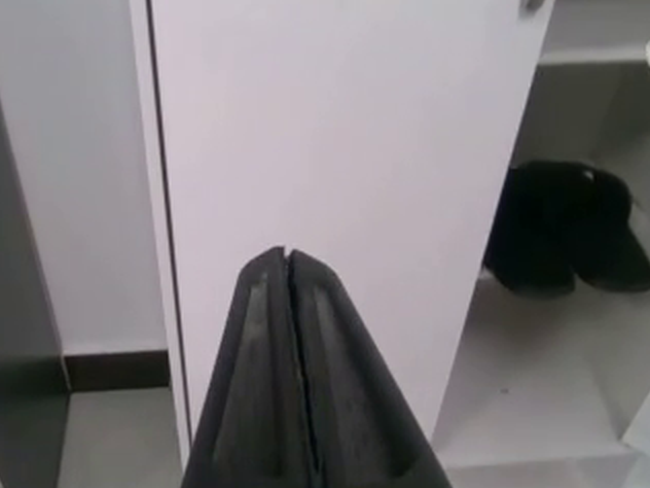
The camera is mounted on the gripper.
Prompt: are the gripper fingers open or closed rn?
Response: closed, tips together

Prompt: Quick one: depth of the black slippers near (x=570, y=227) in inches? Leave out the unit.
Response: 24.8

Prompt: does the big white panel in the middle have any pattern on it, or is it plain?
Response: It's plain, with no visible pattern.

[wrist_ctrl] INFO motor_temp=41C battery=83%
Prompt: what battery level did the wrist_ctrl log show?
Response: 83%

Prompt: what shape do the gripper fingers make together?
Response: They form a tapered wedge that narrows to a blunt, rounded tip.

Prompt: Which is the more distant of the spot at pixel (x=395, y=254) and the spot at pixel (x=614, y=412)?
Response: spot at pixel (x=614, y=412)

